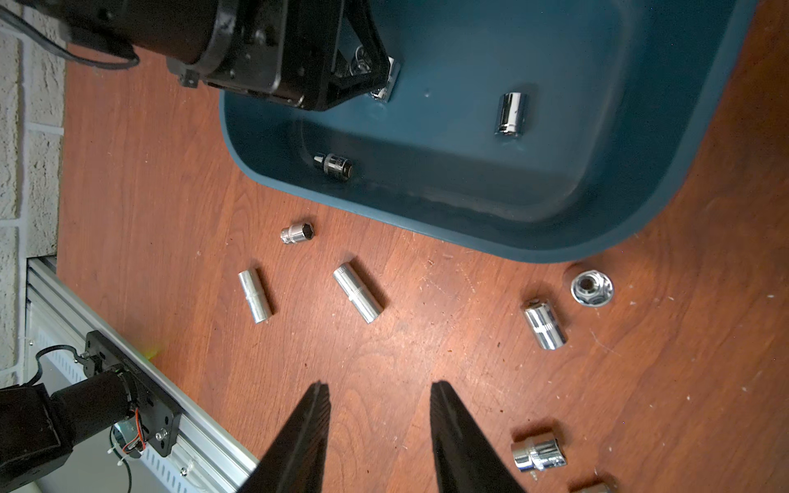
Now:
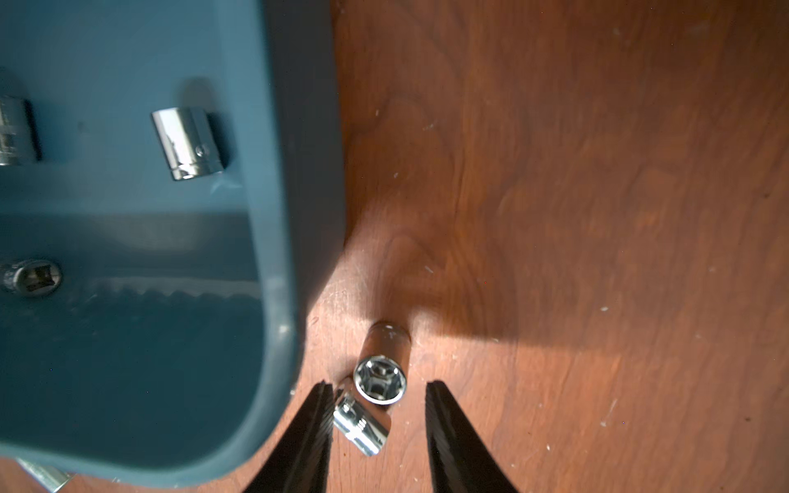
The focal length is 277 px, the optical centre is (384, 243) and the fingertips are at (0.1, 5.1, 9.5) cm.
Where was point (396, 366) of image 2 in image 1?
[608, 280]
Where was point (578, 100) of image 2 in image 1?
[786, 155]
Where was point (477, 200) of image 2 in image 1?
[691, 198]
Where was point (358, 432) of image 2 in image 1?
[544, 330]
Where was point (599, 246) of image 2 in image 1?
[778, 249]
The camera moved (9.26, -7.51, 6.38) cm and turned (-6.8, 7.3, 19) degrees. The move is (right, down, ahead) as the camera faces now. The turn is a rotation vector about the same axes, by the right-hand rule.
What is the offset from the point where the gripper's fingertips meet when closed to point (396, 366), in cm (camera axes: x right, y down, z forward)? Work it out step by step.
Match in image 1: (608, 280)
Lens distortion: small
Corrected for the turn = (608, 280) rotated by (6.8, -7.3, -19) degrees = (551, 183)
Parallax in y = 183 - 366 = -183 px
Pixels from centre = 183 - 243 = -60 px
Depth = (focal length × move down - pixels from centre × move ahead) / parallax = (277 × (-7.51) - (-60) × 6.38) / (-183) = (-2080.27 - (-382.8)) / (-183) = -1697.47 / (-183) = 9.3 cm
Right of the camera ≈ 0.4 cm
Down from the camera ≈ 3.8 cm
From the fingertips = (right, down, depth) - fingertips = (0.4, 3.8, 9.3) - (0.1, 5.1, 9.5) = (0.3, -1.3, -0.2) cm
If I closed now, would that point be between the fingertips? maybe
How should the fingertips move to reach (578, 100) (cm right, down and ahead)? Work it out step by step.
Match in image 1: (786, 155)
Lens distortion: small
Corrected for the turn = (786, 155) rotated by (6.8, -7.3, -19) degrees = (667, 22)
Parallax in x = 667 - 578 = 89 px
Pixels from centre = 667 - 384 = 283 px
Depth = (focal length × move right - pixels from centre × move ahead) / parallax = (277 × 9.26 - 283 × 6.38) / 89 = (2565.02 - 1805.54) / 89 = 759.48 / 89 = 8.5 cm
Right of the camera ≈ 6.0 cm
Down from the camera ≈ -4.1 cm
From the fingertips = (right, down, depth) - fingertips = (6.0, -4.1, 8.5) - (0.1, 5.1, 9.5) = (5.9, -9.2, -1.0) cm
If I closed now, would that point be between the fingertips? no
